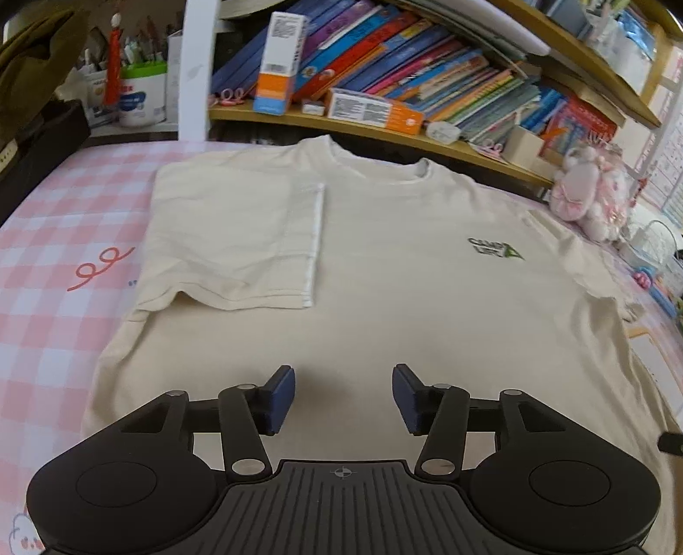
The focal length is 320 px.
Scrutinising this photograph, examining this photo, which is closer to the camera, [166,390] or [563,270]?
[166,390]

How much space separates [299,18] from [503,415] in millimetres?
428

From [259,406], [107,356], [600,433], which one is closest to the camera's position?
[259,406]

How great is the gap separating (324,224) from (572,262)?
1.133ft

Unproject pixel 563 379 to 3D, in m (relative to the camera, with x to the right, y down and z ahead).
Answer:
(0.181, 0.081, 0.208)

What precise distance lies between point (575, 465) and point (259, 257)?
219mm

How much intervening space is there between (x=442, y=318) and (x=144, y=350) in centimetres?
20.2

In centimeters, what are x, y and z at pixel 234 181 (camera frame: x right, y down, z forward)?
(-10.6, -9.6, 30.0)

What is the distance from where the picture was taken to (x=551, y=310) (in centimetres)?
27.1

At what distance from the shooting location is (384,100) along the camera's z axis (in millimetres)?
422

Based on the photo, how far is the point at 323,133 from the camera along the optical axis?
441 millimetres

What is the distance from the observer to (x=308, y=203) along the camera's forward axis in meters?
0.283

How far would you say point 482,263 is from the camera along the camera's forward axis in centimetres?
29.6

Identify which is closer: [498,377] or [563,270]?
[498,377]

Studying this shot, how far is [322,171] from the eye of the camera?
1.156ft

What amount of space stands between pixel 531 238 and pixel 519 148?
0.231 meters

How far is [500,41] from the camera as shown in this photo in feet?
1.134

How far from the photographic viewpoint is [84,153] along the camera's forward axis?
314mm

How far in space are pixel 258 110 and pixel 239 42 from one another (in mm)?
142

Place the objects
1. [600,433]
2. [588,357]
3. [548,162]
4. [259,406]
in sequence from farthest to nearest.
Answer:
[548,162]
[588,357]
[600,433]
[259,406]

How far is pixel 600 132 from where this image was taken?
0.497 m

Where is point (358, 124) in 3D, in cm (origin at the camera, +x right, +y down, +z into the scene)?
(2.4, -21.8, 42.5)

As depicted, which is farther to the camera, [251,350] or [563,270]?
[563,270]
